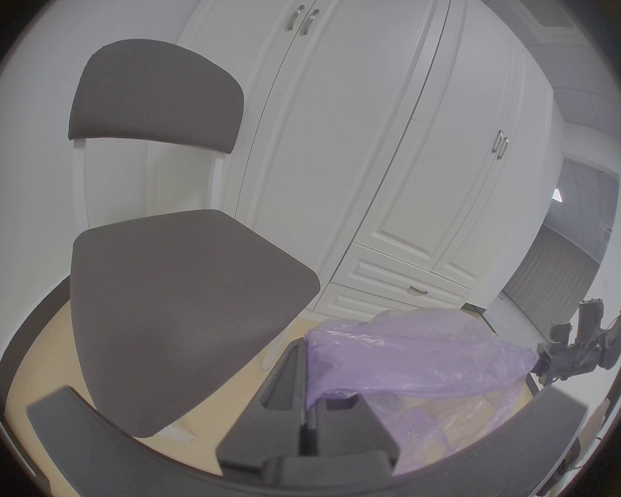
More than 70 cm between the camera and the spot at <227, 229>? No.
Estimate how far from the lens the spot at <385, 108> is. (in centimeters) 39.9
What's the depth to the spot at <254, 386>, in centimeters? 46.2
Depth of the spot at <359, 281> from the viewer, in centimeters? 67.5
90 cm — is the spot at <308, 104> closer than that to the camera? Yes.
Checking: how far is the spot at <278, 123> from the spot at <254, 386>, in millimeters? 805
